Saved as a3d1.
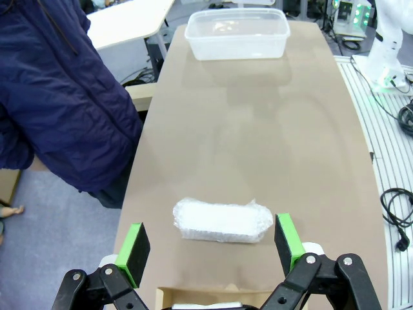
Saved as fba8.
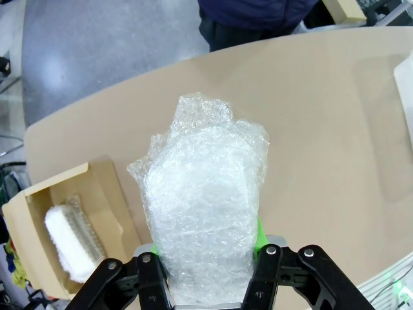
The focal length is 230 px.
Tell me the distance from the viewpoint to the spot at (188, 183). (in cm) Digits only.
10.0
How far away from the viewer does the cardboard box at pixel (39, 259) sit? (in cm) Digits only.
37.6
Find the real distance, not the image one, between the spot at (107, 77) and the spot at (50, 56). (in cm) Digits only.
60.6
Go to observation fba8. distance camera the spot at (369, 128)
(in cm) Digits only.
41.9
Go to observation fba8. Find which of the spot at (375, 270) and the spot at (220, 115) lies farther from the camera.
spot at (375, 270)
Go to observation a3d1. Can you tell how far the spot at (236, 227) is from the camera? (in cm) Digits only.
38.3
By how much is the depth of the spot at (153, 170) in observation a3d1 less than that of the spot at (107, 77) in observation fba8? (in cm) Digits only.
79.2
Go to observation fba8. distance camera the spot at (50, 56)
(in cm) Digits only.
136.6
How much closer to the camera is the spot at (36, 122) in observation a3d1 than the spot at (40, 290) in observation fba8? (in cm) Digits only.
86.9
